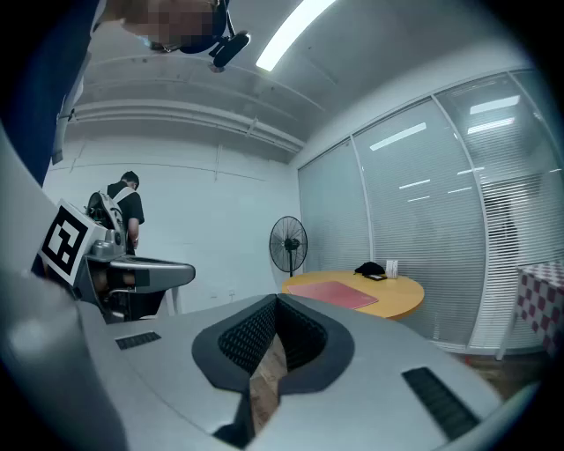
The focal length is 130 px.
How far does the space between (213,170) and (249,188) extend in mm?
607

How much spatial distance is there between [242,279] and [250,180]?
4.949 feet

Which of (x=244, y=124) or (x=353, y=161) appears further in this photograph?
(x=244, y=124)

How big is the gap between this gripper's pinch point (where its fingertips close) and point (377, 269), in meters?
1.309

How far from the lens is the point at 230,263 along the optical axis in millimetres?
1703

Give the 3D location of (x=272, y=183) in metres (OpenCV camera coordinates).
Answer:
(-0.128, -0.754, 2.224)

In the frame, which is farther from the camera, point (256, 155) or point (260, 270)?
point (256, 155)

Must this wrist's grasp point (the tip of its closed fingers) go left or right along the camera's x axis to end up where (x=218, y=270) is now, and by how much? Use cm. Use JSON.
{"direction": "left", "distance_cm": 80.4}

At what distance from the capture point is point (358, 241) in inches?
53.52

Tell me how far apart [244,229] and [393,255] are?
180.7cm

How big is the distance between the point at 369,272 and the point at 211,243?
5.895 ft

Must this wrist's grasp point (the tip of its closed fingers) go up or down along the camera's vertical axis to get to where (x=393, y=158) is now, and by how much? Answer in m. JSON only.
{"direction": "up", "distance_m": 0.738}

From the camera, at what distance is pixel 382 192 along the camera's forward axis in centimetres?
113.8

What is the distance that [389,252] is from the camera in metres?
1.065

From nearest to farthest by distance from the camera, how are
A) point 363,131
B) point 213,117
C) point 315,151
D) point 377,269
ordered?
point 377,269 < point 363,131 < point 213,117 < point 315,151

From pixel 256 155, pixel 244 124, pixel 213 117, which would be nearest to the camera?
pixel 213 117

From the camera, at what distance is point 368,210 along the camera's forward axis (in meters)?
1.259

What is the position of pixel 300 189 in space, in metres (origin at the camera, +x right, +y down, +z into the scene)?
(0.340, -0.643, 2.213)

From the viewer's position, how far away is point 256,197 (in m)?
2.037

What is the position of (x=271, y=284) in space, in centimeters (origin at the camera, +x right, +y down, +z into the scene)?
(-12.8, 89.2, 196.5)

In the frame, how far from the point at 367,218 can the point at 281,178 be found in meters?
1.618

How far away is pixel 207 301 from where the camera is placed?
4.826 feet

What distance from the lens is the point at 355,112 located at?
4.192 ft

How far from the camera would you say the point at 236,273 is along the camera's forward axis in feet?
5.659

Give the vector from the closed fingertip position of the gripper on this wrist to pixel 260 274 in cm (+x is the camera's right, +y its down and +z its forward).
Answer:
(-28.4, 64.1, 178.8)

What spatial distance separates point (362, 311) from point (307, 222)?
1661mm
